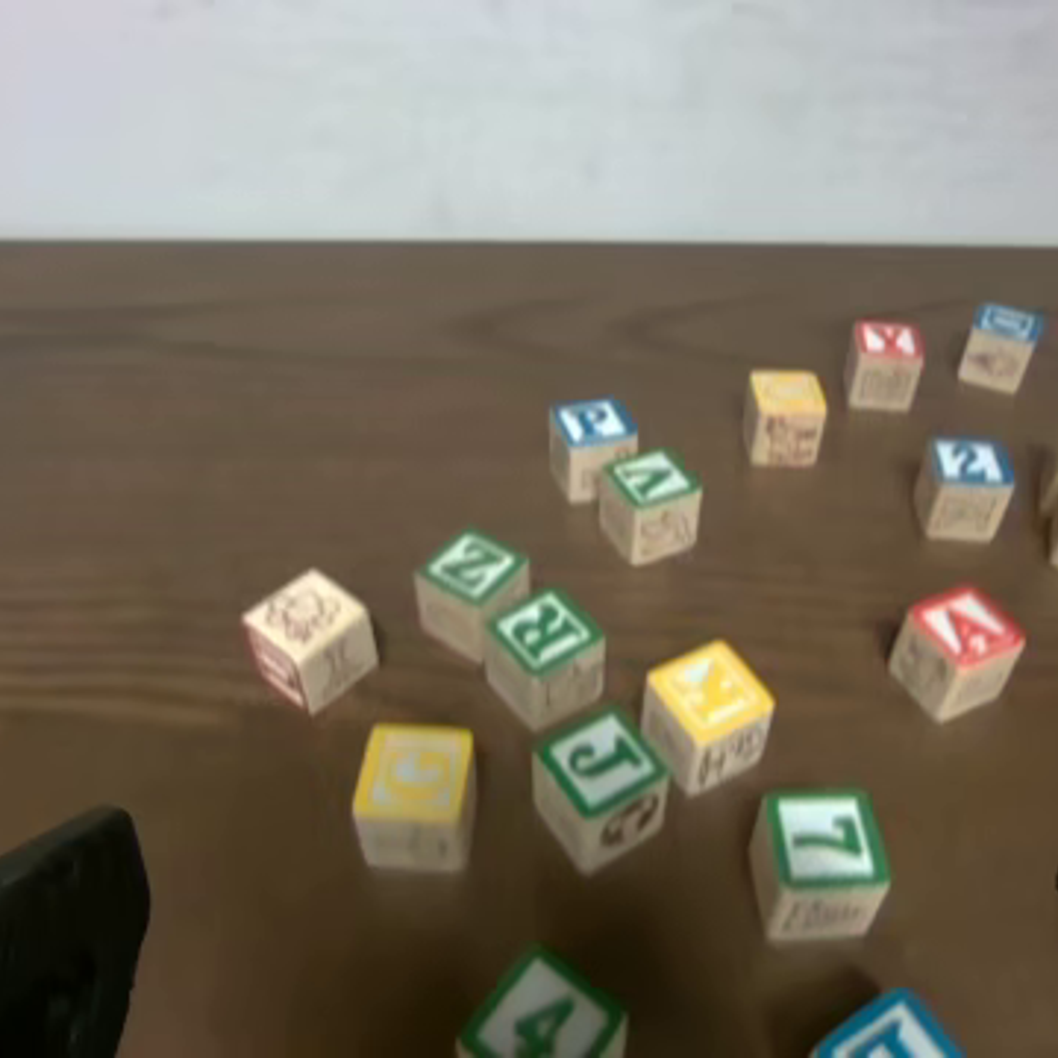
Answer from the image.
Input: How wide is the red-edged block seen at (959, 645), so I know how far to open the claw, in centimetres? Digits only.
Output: 4.1
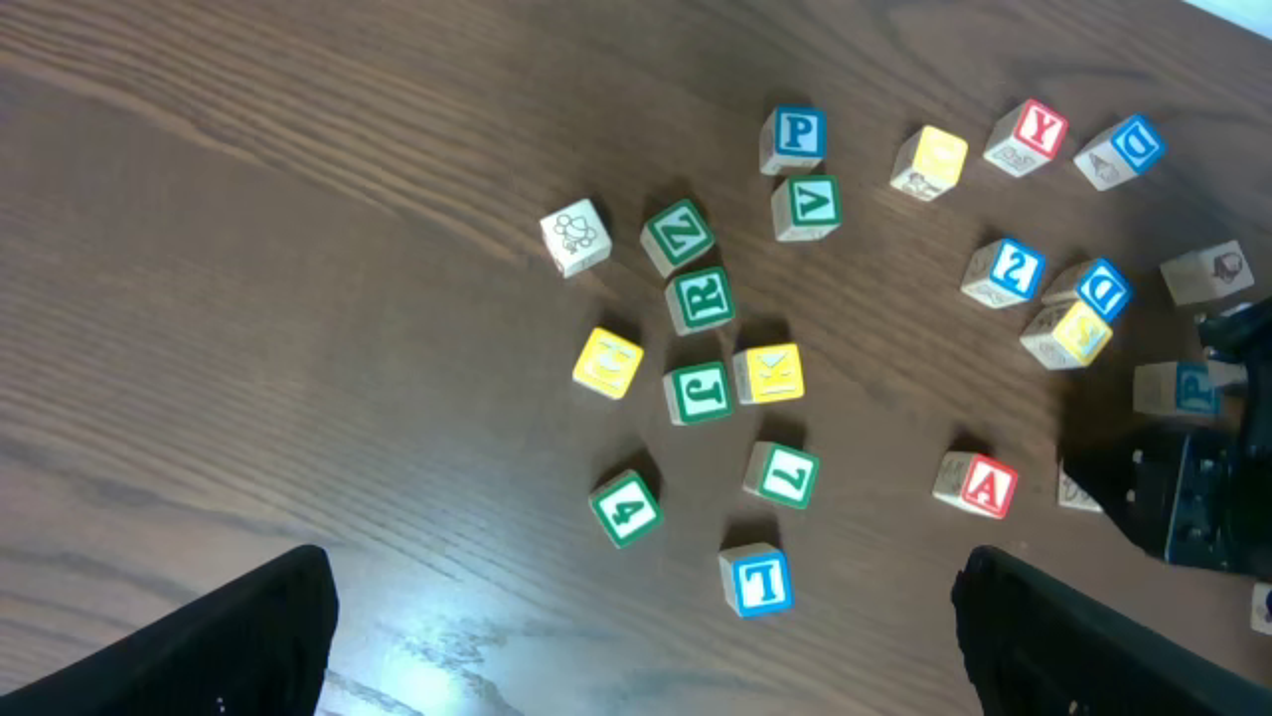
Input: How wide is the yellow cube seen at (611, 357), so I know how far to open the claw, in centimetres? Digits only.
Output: 3.0
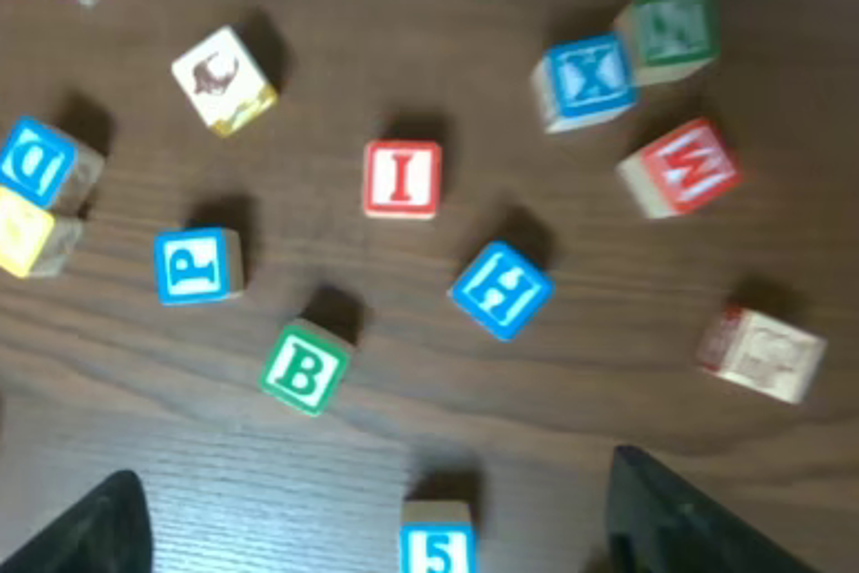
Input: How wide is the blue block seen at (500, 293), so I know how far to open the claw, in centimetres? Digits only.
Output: 3.1
